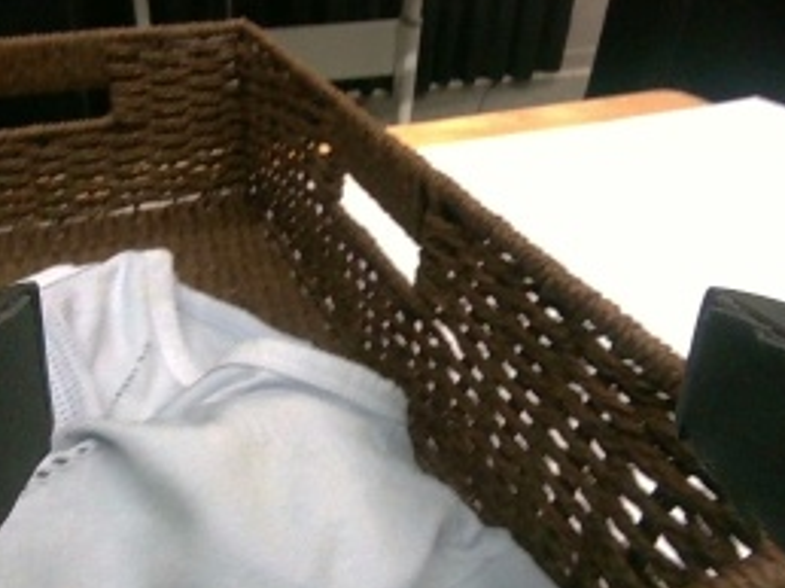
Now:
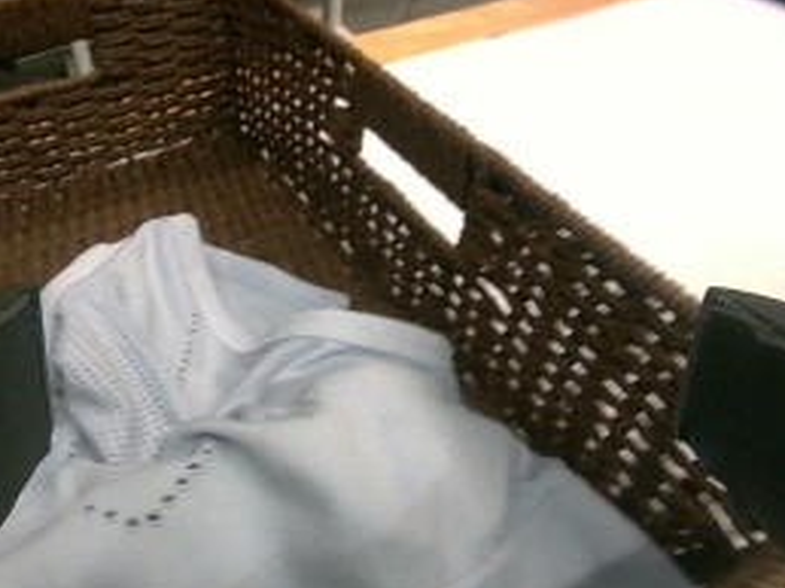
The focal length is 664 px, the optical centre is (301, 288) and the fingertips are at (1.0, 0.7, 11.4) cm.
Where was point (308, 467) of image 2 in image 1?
[182, 476]
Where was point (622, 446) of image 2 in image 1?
[569, 511]
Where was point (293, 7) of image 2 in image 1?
[290, 59]
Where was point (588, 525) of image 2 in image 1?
out of view
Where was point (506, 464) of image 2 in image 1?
[437, 522]
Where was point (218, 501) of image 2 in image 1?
[76, 501]
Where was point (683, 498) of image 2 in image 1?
[627, 572]
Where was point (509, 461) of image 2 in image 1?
[443, 521]
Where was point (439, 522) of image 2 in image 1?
[329, 565]
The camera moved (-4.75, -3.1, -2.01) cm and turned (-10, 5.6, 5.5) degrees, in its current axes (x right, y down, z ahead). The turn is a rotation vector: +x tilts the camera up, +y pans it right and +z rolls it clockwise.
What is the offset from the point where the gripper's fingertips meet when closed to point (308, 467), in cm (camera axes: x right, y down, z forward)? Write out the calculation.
Match in image 1: (182, 476)
Lens distortion: small
Corrected for the turn = (182, 476) rotated by (10, -5.6, -5.5) degrees = (132, 372)
Disparity in x = 132 - 308 = -176 px
Pixels from centre = 132 - 301 = -169 px
Depth = (focal length * move right - pixels from centre * move ahead) / disparity = (664 * (-4.75) - (-169) * (-2.01)) / (-176) = (-3154 - 339.69) / (-176) = -3493.69 / (-176) = 19.9 cm
Right of the camera = (x - centre x) * depth / focal length = (308 - 301) * 19.9 / 664 = 0.2 cm
Down from the camera = (y - centre y) * depth / focal length = (467 - 288) * 19.9 / 664 = 5.4 cm
From the fingertips = (right, down, depth) - fingertips = (0.2, 5.4, 19.9) - (1.0, 0.7, 11.4) = (-0.8, 4.7, 8.5) cm
Would the fingertips close on that exact spot? no
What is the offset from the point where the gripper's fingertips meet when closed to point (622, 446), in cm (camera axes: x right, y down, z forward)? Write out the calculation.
Match in image 1: (569, 511)
Lens distortion: small
Corrected for the turn = (569, 511) rotated by (10, -5.6, -5.5) degrees = (501, 361)
Disparity in x = 501 - 622 = -121 px
Pixels from centre = 501 - 301 = 200 px
Depth = (focal length * move right - pixels from centre * move ahead) / disparity = (664 * (-4.75) - 200 * (-2.01)) / (-121) = (-3154 - (-402)) / (-121) = -2752 / (-121) = 22.7 cm
Right of the camera: about 11.1 cm
Down from the camera: about 5.5 cm
From the fingertips = (right, down, depth) - fingertips = (11.1, 5.5, 22.7) - (1.0, 0.7, 11.4) = (10.1, 4.8, 11.3) cm
Would the fingertips close on that exact spot? no
